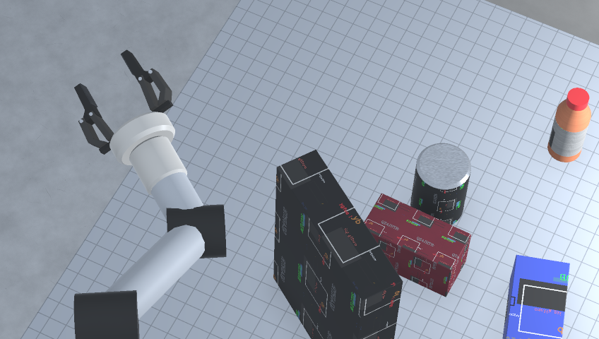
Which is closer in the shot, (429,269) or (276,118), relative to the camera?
(429,269)

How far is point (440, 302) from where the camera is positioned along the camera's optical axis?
95.70 inches

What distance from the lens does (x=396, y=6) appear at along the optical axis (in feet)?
8.861

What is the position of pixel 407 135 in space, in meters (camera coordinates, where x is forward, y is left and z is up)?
(2.576, -0.155, 0.049)

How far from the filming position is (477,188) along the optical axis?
2530mm

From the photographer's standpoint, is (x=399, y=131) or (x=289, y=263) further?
(x=399, y=131)

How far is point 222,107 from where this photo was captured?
2593 mm

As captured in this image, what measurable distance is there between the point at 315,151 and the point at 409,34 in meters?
0.506

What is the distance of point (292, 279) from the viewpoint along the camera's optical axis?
2355 millimetres

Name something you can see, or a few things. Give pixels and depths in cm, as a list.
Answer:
- can [441,181]: 240.4 cm
- box [419,244]: 239.3 cm

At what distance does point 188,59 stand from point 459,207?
139.4 cm

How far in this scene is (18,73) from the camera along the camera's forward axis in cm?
372.2

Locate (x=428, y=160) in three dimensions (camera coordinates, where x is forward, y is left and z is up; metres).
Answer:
(2.422, -0.173, 0.012)

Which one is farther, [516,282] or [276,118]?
[276,118]

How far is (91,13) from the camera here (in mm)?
3811

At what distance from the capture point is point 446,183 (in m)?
2.403

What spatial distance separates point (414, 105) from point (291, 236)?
1.352 feet

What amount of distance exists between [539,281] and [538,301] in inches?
1.17
